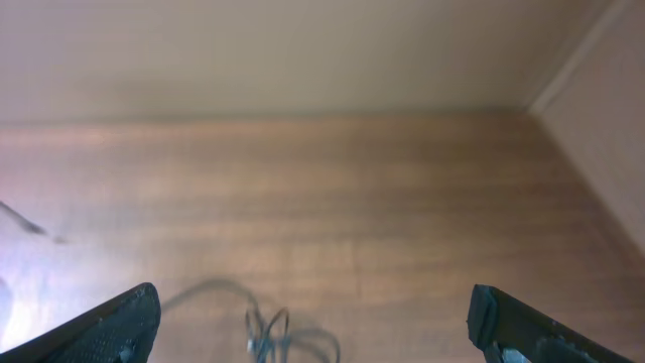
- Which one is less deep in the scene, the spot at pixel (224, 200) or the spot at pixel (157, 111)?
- The spot at pixel (224, 200).
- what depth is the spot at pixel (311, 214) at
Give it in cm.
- 54.4 centimetres.
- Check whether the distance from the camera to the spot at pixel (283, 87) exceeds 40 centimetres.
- Yes.
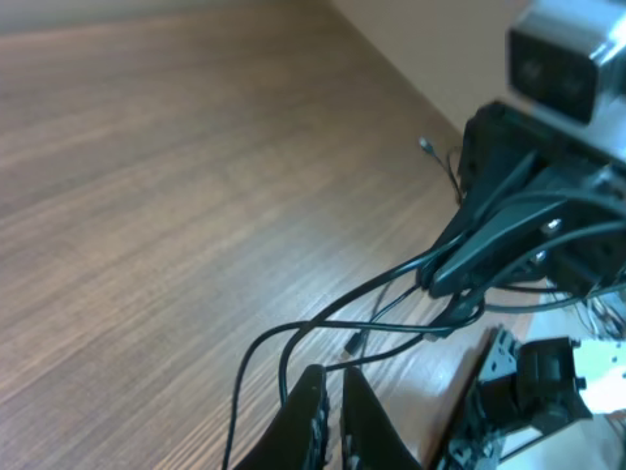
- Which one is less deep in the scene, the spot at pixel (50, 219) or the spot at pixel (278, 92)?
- The spot at pixel (50, 219).
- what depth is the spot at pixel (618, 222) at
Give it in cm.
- 17.8 centimetres.
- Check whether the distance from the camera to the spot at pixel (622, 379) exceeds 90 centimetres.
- No.
